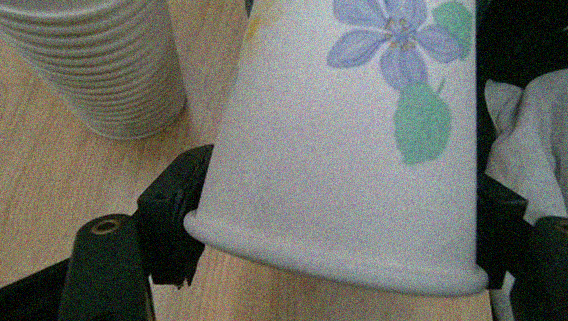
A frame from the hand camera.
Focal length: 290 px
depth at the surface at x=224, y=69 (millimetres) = 227
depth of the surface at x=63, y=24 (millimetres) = 106
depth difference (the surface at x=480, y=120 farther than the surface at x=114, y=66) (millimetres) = 142
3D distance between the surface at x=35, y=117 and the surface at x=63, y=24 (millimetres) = 116
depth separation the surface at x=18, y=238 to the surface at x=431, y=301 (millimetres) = 28
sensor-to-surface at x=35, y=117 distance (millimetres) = 187
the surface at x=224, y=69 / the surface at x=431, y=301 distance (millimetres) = 221
